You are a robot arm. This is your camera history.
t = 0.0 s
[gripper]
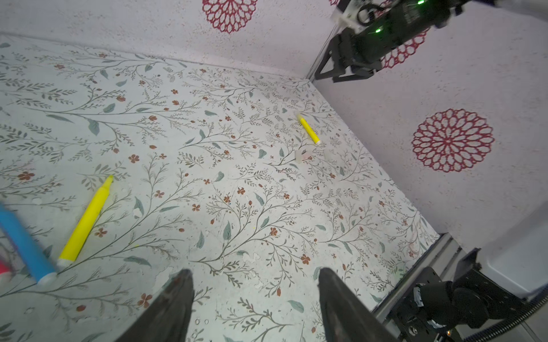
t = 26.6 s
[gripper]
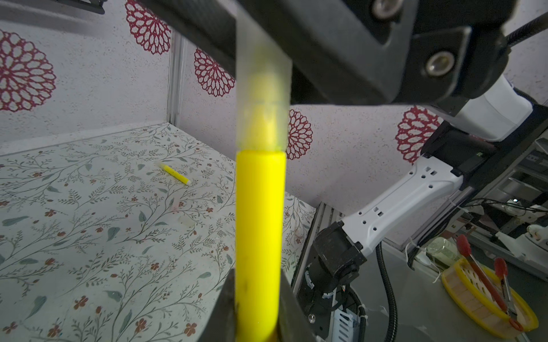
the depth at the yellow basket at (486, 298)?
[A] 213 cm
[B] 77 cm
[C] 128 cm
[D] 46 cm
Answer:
[D] 46 cm
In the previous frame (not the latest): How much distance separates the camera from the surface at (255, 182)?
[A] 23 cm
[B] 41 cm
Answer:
[B] 41 cm
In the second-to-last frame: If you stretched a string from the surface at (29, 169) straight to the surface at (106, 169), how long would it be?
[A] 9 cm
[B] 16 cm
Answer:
[A] 9 cm
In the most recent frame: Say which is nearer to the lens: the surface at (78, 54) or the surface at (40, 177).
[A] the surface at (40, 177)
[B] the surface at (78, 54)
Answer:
[A] the surface at (40, 177)
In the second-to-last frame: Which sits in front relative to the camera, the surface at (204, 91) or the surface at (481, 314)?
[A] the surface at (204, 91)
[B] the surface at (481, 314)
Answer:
[B] the surface at (481, 314)
